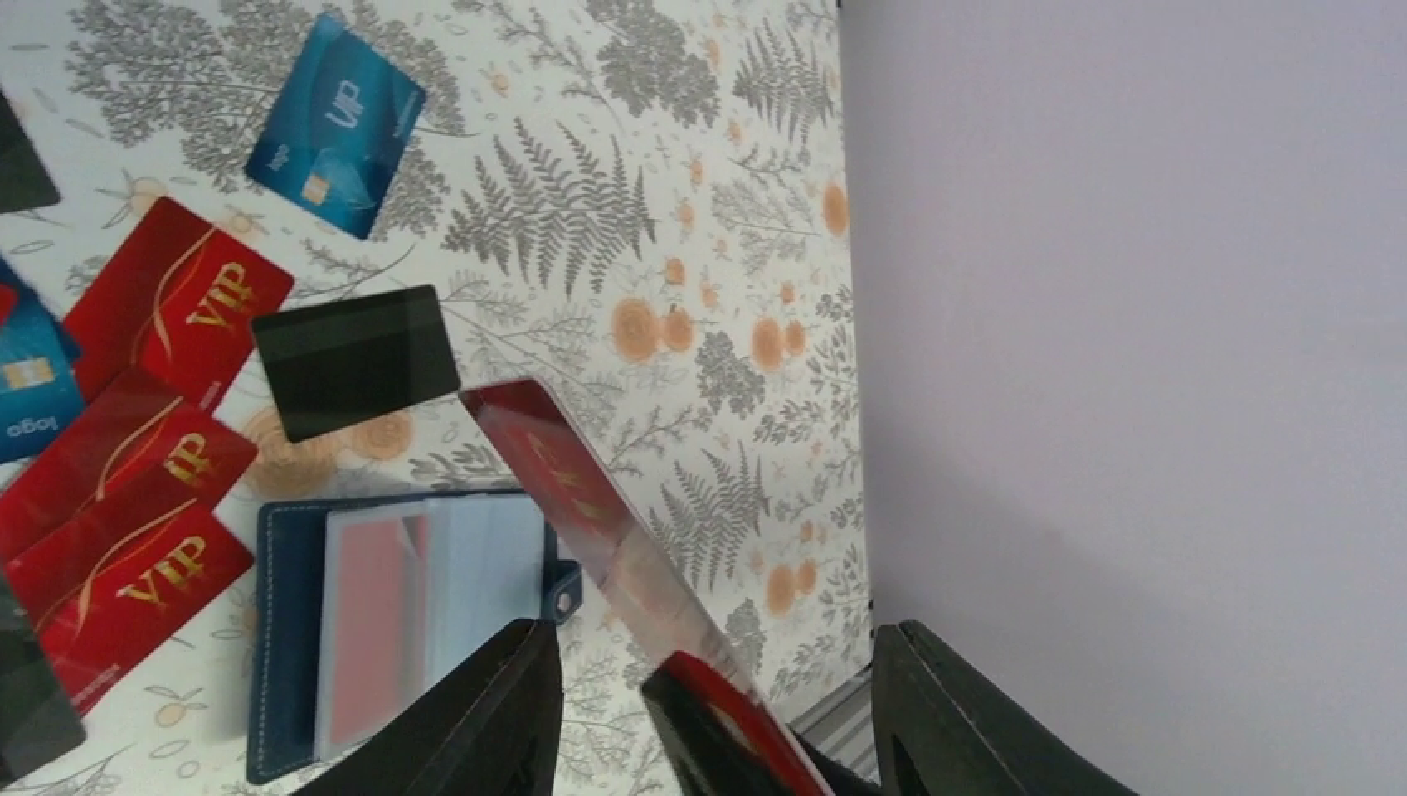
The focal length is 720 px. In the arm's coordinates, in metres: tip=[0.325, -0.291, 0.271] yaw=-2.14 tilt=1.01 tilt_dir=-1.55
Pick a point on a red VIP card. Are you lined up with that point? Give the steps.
Red VIP card: at (173, 299)
Where the gripper would land, going straight down: (145, 524)
Gap right in the picture ≈ 0.006 m
Gap up in the picture ≈ 0.083 m
Picture right, in the arm's axes = (cos(yaw), sin(yaw)) = (cos(-2.14), sin(-2.14)) = (-0.539, -0.842)
Picture up, in the arm's axes = (-sin(yaw), cos(yaw)) = (0.842, -0.539)
Move = gap right × picture right + gap up × picture up = 0.006 × (-0.539, -0.842) + 0.083 × (0.842, -0.539) = (0.067, -0.050) m
Target = tip + move = (0.325, -0.291) + (0.067, -0.050) = (0.392, -0.341) m
Length of the move = √(0.067² + (-0.050)²) = 0.084 m
Lined up (within 0.02 m)? 0.084 ≥ 0.02, so no
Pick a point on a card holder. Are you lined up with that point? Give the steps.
Card holder: at (291, 548)
Where the gripper would land, going straight down: (145, 524)
Gap right in the picture ≈ 0.040 m
Gap up in the picture ≈ -0.011 m
Picture right, in the arm's axes = (cos(yaw), sin(yaw)) = (cos(-2.14), sin(-2.14)) = (-0.539, -0.842)
Picture up, in the arm's axes = (-sin(yaw), cos(yaw)) = (0.842, -0.539)
Move = gap right × picture right + gap up × picture up = 0.040 × (-0.539, -0.842) + (-0.011) × (0.842, -0.539) = (-0.031, -0.028) m
Target = tip + move = (0.325, -0.291) + (-0.031, -0.028) = (0.294, -0.319) m
Length of the move = √((-0.031)² + (-0.028)²) = 0.042 m
Lined up (within 0.02 m)? 0.042 ≥ 0.02, so no
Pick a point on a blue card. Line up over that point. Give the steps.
Blue card: at (329, 148)
Where the gripper would land, going straight down: (145, 524)
Gap right in the picture ≈ 0.060 m
Gap up in the picture ≈ 0.157 m
Picture right, in the arm's axes = (cos(yaw), sin(yaw)) = (cos(-2.14), sin(-2.14)) = (-0.539, -0.842)
Picture up, in the arm's axes = (-sin(yaw), cos(yaw)) = (0.842, -0.539)
Move = gap right × picture right + gap up × picture up = 0.060 × (-0.539, -0.842) + 0.157 × (0.842, -0.539) = (0.100, -0.135) m
Target = tip + move = (0.325, -0.291) + (0.100, -0.135) = (0.425, -0.426) m
Length of the move = √(0.100² + (-0.135)²) = 0.168 m
Lined up to begin with (within 0.02 m)? 0.168 ≥ 0.02, so no
